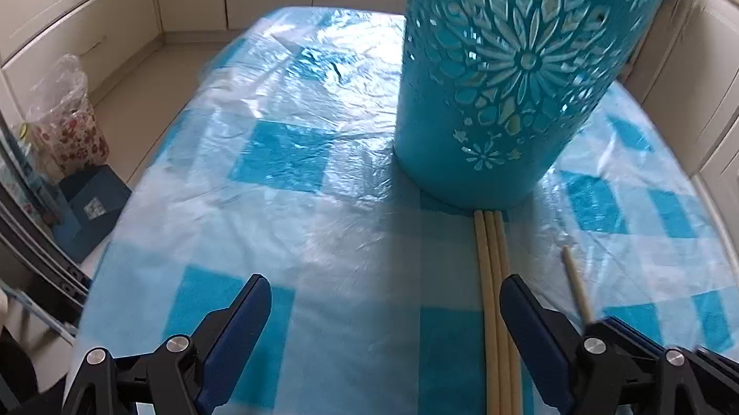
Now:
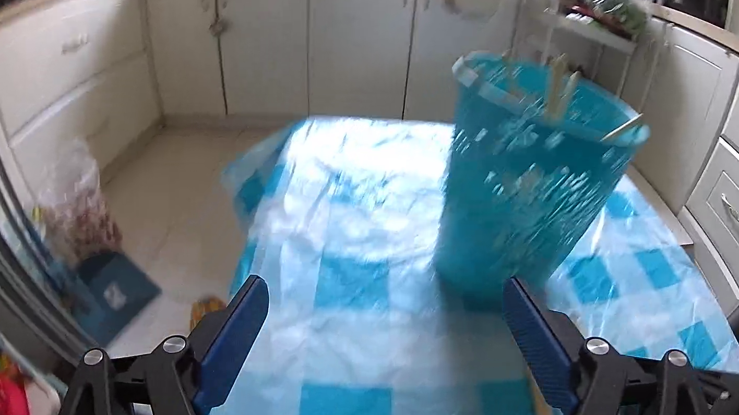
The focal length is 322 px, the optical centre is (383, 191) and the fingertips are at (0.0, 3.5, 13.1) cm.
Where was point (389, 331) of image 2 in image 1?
[312, 217]
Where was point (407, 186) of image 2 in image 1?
[379, 68]
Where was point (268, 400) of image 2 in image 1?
[143, 283]
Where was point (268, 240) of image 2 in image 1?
[201, 106]
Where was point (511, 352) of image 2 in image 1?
[469, 271]
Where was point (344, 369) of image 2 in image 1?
[241, 257]
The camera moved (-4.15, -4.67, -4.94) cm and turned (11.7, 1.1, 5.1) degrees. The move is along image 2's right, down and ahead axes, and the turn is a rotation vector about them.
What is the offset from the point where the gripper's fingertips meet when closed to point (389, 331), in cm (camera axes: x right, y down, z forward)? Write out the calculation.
Match in image 1: (312, 217)
Lens distortion: small
Without the rotation = (312, 217) rotated by (-11.7, -1.1, -5.1) degrees = (308, 292)
Shift in x = 308 - 389 = -81 px
Pixels from centre = 308 - 383 = -75 px
Depth = (focal length × move right - pixels from centre × move ahead) / shift = (322 × (-4.15) - (-75) × (-4.94)) / (-81) = (-1336.3 - 370.5) / (-81) = -1706.8 / (-81) = 21.1 cm
Right of the camera ≈ 0.5 cm
Down from the camera ≈ 9.8 cm
Offset = (right, down, depth) - fingertips = (0.5, 9.8, 21.1) - (0.0, 3.5, 13.1) = (0.5, 6.3, 8.0) cm
Between the fingers? no
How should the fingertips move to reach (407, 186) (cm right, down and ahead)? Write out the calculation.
Match in image 1: (379, 68)
Lens distortion: too large to triangulate
Depth ≈ 33.4 cm
Right of the camera = (x - centre x) × depth / focal length = (407 - 383) × 33.4 / 322 = 2.5 cm
Down from the camera = (y - centre y) × depth / focal length = (186 - 191) × 33.4 / 322 = -0.5 cm
Offset = (right, down, depth) - fingertips = (2.5, -0.5, 33.4) - (0.0, 3.5, 13.1) = (2.5, -4.0, 20.3) cm
Between the fingers? no
